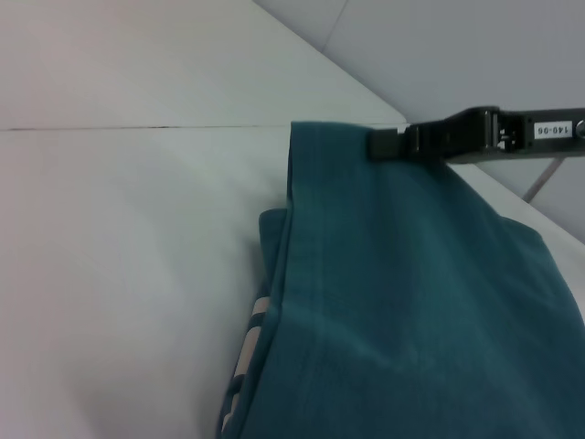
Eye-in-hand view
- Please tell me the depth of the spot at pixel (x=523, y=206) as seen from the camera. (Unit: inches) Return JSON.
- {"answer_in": 28.4}
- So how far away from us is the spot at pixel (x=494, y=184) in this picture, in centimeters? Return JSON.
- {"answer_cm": 74.5}
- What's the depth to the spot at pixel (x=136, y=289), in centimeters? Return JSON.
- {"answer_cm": 27.8}
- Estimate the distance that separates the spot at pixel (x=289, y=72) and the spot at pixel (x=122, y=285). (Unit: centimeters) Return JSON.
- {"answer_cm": 49.8}
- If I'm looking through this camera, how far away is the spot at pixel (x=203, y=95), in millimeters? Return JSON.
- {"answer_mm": 521}
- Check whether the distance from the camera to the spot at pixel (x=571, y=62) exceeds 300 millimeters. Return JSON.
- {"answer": true}
